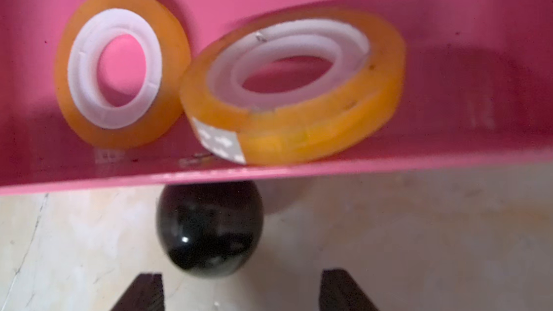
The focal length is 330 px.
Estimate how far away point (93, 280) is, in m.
0.134
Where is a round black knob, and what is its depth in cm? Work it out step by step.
Location: (210, 233)
Edges: (157, 233), (262, 227)
Apparent size = √((262 - 157)² + (233 - 227)²) = 105 px
Real size ≈ 2.8 cm
Distance = focal length · real size / apparent size = 330 · 2.8 / 105 = 8.8 cm
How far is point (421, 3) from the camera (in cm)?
9.3
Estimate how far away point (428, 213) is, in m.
0.101
